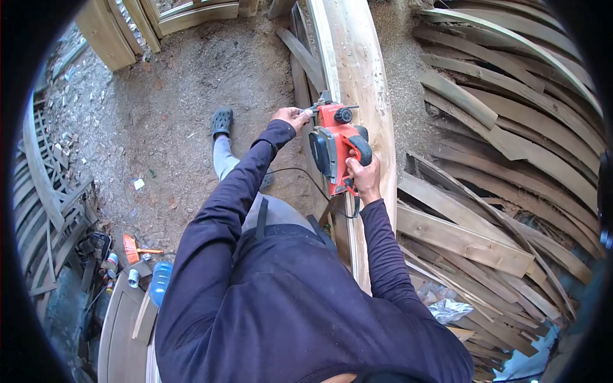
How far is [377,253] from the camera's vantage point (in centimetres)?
42.4

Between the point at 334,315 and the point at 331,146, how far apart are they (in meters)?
0.376

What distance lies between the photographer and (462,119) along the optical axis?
3.546 feet

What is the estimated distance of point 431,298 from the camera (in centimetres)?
135.8

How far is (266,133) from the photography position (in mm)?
408

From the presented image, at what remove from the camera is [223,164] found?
0.776 meters

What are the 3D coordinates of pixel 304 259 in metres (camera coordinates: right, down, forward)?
(-0.018, 0.112, 0.353)

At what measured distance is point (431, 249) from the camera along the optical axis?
1505 mm

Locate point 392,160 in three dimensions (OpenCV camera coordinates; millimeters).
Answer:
(288, -140, 671)

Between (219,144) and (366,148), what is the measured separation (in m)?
0.790

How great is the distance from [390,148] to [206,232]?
0.626 meters

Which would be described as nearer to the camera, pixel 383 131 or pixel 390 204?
pixel 383 131

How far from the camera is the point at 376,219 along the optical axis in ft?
1.435

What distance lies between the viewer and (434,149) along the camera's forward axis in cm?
153.7

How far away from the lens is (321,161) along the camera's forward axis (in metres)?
0.497

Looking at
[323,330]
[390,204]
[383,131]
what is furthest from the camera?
[390,204]

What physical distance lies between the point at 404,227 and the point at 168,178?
1721mm

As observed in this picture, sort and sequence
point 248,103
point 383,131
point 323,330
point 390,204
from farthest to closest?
point 248,103 > point 390,204 > point 383,131 > point 323,330

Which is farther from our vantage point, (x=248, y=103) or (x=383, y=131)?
(x=248, y=103)

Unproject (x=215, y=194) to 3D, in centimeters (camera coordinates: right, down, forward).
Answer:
(-18.0, -0.8, 32.7)

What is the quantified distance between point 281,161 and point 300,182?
209 millimetres

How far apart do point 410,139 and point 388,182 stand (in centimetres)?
107.2
